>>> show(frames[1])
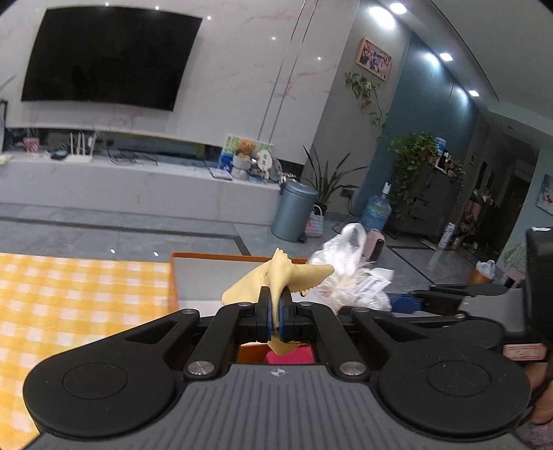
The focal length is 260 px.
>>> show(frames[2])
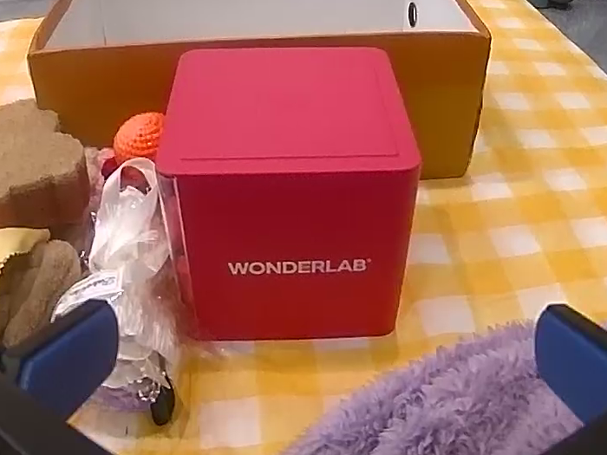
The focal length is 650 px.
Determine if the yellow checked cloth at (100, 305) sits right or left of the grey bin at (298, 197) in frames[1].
Left.
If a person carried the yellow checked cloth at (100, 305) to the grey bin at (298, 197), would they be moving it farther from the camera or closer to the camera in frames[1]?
Farther.
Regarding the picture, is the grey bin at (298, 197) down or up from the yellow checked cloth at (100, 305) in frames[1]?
Up.
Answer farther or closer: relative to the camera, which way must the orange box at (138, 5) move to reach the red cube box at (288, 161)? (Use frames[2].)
Closer.
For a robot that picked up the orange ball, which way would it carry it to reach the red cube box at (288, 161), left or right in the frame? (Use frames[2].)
Right.
